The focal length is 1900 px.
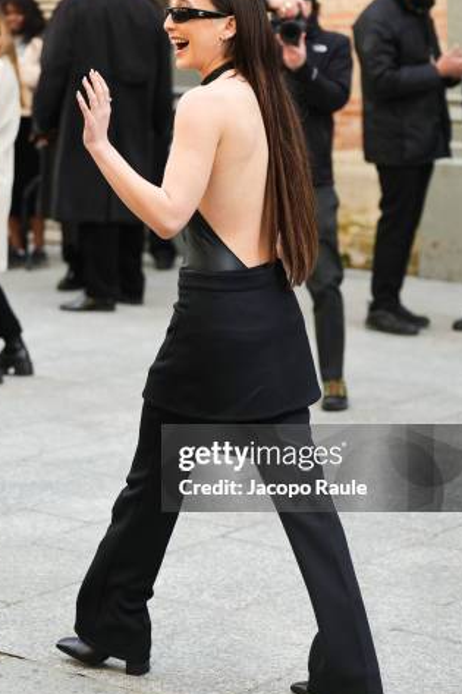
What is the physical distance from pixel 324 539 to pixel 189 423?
17.4 inches

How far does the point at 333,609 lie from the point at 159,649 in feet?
2.48

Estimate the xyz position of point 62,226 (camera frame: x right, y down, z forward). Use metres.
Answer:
(-1.07, -0.76, 12.04)

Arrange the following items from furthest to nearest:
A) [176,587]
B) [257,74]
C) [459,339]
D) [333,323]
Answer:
[459,339] → [333,323] → [176,587] → [257,74]

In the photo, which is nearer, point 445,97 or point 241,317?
point 241,317

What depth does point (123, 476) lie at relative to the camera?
23.7 feet

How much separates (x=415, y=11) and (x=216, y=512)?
14.6 ft

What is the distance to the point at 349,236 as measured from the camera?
12.8 metres

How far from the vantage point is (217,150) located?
4.55m

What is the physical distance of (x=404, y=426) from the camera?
8.18 meters

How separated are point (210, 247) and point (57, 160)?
686 cm

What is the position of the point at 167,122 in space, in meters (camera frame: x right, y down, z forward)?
(-0.39, -1.39, 11.74)

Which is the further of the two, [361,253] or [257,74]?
[361,253]

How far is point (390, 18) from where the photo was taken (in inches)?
400

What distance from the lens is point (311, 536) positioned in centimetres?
462

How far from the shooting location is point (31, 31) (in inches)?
510

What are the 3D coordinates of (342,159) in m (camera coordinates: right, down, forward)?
(0.75, -1.27, 12.79)

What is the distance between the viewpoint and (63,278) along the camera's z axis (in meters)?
12.4

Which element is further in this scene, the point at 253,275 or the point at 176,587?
the point at 176,587

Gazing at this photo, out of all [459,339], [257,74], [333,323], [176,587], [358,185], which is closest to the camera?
[257,74]

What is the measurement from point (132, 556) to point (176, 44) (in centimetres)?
130

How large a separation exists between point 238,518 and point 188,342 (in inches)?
78.7

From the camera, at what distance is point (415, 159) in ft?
34.1
